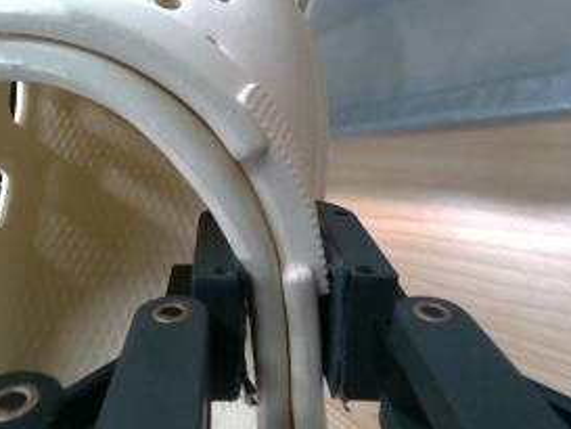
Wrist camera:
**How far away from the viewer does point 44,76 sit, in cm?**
7.0 cm

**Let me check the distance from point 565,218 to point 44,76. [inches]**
10.3 in

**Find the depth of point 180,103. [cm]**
7.2 cm

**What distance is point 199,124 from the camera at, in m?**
0.073 m

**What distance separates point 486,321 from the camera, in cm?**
26.9 cm

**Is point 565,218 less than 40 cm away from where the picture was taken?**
yep

